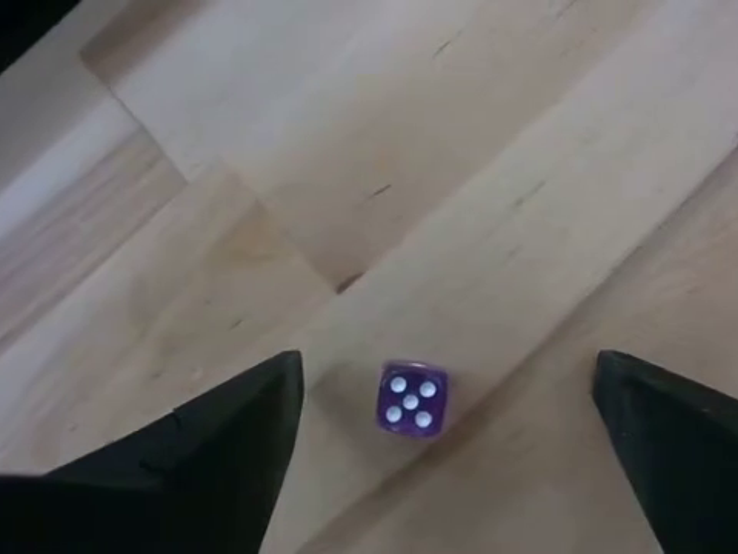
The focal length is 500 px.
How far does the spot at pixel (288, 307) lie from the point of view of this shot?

11.2 centimeters

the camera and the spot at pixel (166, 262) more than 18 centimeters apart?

No

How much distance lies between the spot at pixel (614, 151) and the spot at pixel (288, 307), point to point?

7.9 centimeters

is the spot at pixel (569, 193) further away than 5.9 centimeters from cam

Yes

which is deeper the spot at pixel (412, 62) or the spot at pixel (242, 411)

The spot at pixel (412, 62)

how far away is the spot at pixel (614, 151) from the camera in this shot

10.3 centimeters

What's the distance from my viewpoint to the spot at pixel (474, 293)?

10.6 centimeters

